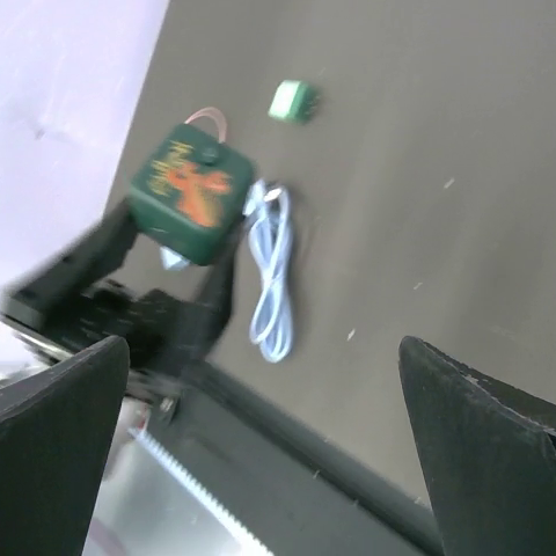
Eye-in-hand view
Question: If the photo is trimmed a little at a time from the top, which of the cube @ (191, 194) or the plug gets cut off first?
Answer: the plug

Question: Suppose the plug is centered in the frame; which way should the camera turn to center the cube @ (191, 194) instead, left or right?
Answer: left

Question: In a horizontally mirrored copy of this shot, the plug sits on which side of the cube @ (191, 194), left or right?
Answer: left

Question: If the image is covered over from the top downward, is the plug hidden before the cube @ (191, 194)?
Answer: yes

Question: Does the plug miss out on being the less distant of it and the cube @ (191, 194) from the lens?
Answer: yes

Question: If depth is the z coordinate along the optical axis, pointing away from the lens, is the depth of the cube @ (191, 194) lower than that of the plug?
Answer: yes

